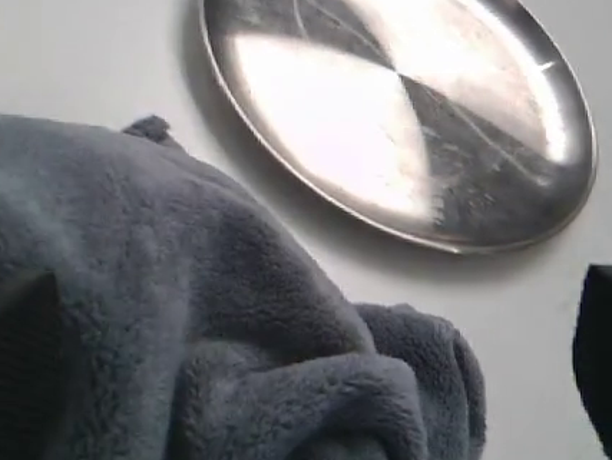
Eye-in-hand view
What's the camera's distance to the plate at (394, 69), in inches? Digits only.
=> 16.9
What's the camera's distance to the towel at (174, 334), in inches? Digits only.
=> 7.7
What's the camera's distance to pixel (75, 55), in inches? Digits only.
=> 13.7
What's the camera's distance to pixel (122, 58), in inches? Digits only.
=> 14.1
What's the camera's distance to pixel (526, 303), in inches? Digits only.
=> 14.9
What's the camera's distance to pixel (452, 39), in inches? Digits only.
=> 18.4
